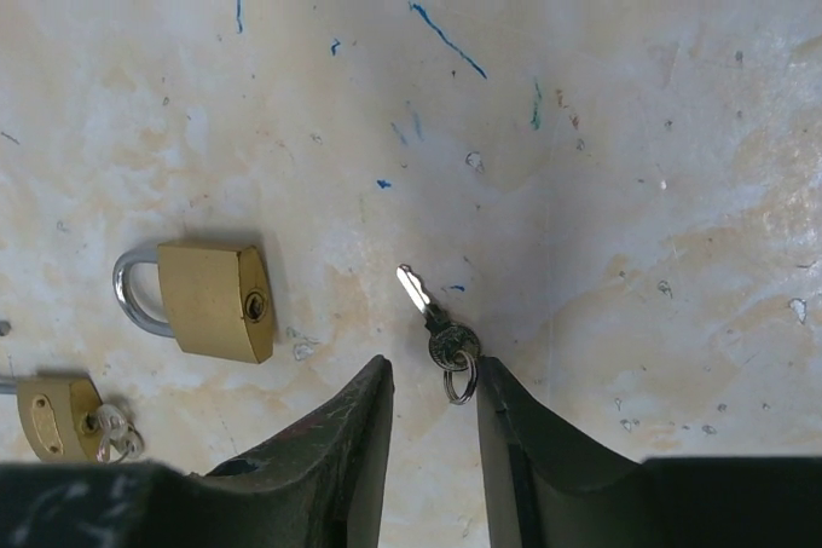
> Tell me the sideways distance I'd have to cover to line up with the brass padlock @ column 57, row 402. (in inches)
5.8 inches to the left, approximately.
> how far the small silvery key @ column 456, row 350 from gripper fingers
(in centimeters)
0.7 centimeters.
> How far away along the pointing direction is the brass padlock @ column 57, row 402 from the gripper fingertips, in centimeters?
Something like 1.7 centimeters.
